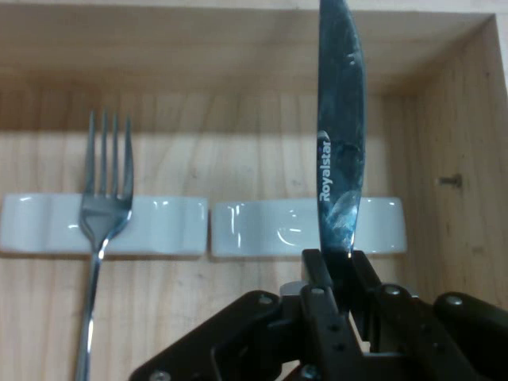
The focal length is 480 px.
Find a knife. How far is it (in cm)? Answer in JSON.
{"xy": [341, 82], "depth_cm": 17.0}
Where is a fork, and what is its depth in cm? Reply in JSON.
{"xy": [105, 214], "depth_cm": 27.0}
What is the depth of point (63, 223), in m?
0.270
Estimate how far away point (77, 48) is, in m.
0.253
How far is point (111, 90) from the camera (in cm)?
30.1
